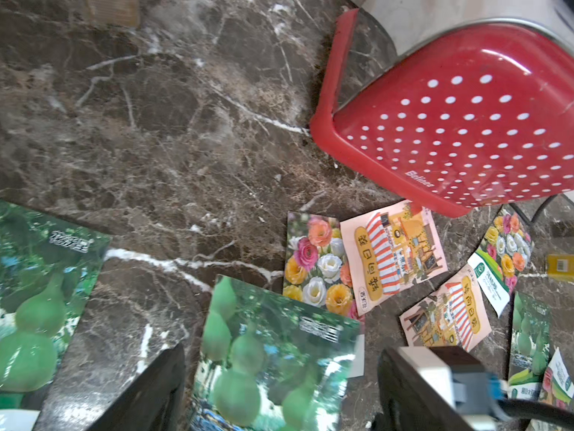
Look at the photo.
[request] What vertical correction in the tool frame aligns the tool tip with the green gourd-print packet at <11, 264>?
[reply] down by 2.7 cm
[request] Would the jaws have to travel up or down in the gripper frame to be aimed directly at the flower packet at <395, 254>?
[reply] down
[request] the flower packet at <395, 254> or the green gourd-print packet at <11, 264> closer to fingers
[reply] green gourd-print packet
